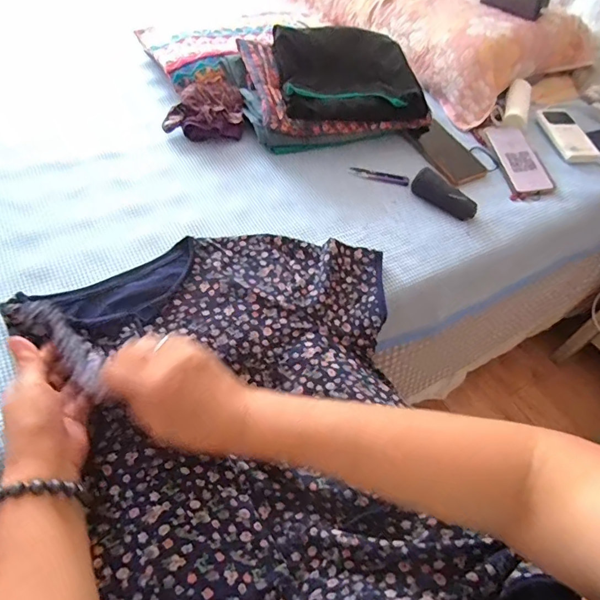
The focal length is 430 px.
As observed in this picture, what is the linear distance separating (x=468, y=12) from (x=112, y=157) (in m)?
0.773

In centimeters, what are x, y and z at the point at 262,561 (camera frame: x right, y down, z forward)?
(-3.4, 23.2, 37.9)

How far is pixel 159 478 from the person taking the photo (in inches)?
15.62

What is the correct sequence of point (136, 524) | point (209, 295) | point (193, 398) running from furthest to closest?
point (209, 295) > point (136, 524) > point (193, 398)

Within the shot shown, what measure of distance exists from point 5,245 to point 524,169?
0.820 meters

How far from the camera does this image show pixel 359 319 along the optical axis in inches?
21.20

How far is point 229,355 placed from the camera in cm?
50.0

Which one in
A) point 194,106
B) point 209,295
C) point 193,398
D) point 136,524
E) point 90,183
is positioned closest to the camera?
point 193,398

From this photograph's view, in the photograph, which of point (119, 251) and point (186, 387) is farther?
point (119, 251)

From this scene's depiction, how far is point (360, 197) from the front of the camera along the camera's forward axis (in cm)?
68.8

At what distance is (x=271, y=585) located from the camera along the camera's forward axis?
363 millimetres

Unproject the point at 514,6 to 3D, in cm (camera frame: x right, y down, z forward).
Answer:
(43.7, -59.6, 86.6)

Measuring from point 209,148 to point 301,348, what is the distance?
0.407 metres

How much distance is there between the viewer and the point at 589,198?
29.67 inches

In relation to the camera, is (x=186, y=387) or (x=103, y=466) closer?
(x=186, y=387)

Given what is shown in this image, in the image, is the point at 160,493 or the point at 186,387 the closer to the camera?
the point at 186,387

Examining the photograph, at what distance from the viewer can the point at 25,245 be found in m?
0.550

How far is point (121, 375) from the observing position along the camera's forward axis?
12.72 inches

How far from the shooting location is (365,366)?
0.532 meters

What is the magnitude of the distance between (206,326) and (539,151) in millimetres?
690

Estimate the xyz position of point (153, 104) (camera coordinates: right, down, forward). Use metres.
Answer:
(-0.270, -0.360, 0.785)

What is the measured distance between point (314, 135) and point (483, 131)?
344 mm

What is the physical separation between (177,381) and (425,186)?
1.746 ft
